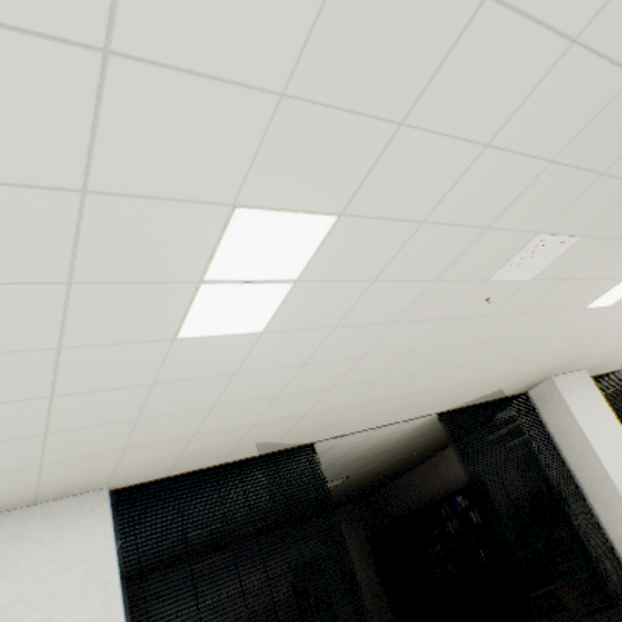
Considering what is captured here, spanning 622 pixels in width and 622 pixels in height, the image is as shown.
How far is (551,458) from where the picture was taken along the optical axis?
6946mm

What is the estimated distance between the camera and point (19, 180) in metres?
1.56

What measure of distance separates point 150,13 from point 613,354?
828 centimetres

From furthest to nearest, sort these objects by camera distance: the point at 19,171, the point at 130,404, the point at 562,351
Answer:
the point at 562,351 → the point at 130,404 → the point at 19,171

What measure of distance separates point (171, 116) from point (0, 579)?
3.80 m

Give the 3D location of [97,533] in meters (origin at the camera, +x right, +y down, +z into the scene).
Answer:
(-1.65, 1.75, 4.19)

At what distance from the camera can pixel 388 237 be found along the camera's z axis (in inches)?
96.5

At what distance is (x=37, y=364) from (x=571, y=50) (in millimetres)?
2649

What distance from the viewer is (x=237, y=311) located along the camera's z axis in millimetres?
2607

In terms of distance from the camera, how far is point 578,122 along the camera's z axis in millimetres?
2109

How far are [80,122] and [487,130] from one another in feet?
4.91

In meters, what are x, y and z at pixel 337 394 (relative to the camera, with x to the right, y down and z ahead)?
(0.26, 0.73, 4.37)

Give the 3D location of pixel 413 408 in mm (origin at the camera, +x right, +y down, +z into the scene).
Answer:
(1240, 1158, 5809)

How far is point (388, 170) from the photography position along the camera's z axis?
6.59ft

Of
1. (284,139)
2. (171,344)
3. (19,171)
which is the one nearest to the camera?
(19,171)

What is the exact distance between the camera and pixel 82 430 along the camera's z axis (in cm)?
324

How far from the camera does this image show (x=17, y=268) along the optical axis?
1875mm

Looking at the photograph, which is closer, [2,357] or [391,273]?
[2,357]

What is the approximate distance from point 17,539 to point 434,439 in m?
6.08

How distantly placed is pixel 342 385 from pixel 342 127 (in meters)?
2.78

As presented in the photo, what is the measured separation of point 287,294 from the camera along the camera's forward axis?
262cm

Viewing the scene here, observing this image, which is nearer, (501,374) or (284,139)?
(284,139)

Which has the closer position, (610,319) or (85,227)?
(85,227)
